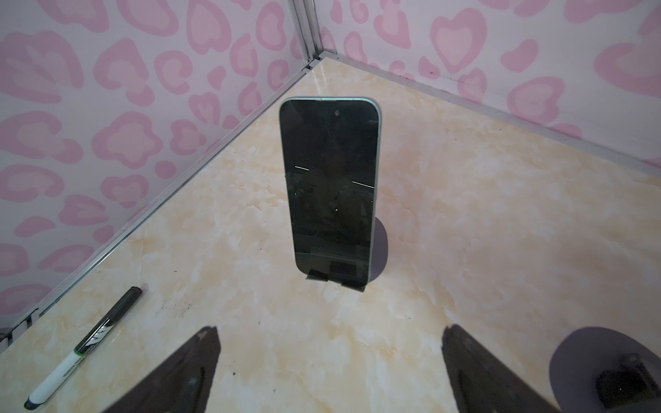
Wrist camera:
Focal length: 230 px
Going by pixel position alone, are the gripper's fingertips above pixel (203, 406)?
yes

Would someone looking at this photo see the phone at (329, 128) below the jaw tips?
no

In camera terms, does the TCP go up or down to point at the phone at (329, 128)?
up

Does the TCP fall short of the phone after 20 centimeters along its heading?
no

